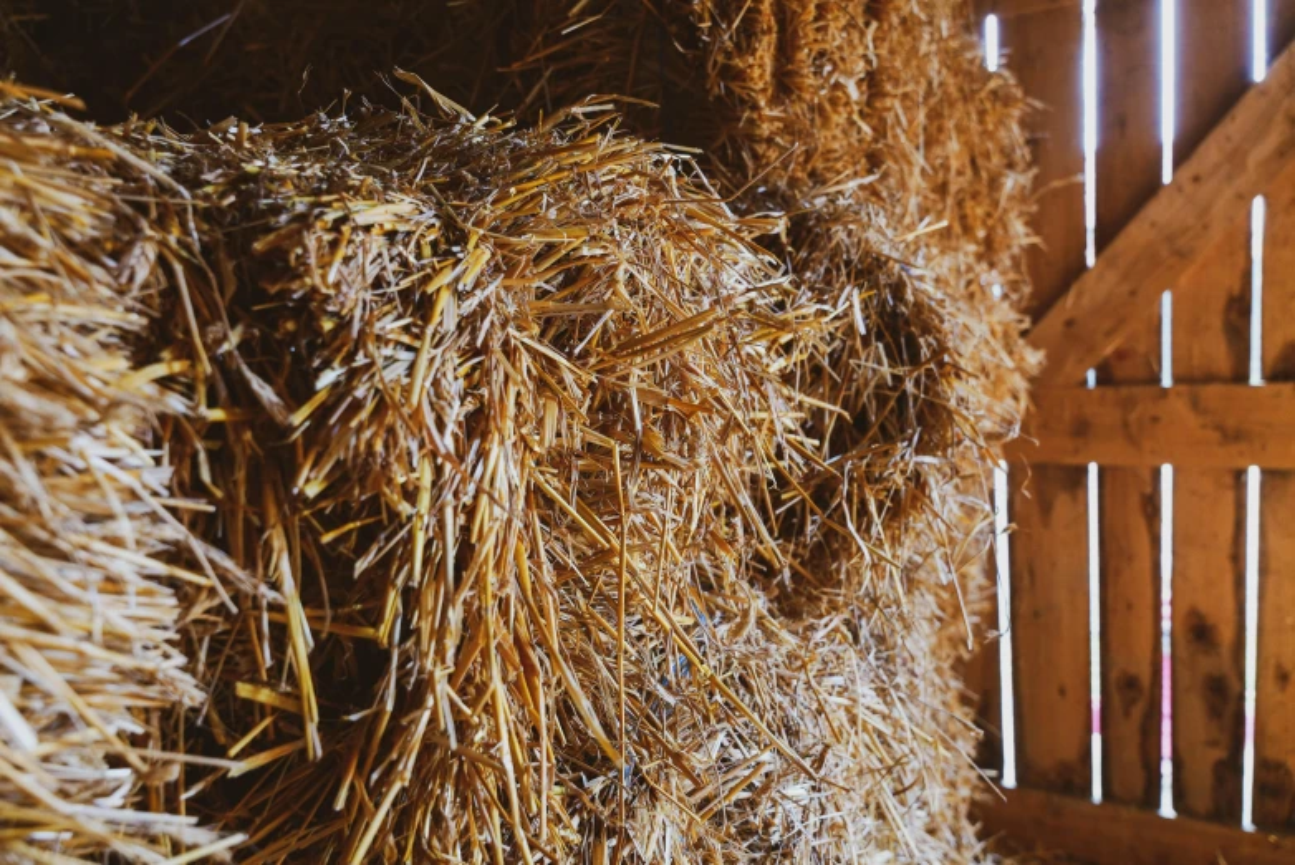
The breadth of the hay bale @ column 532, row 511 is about 0.501 metres.
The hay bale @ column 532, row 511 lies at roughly 0.795 metres from the camera.
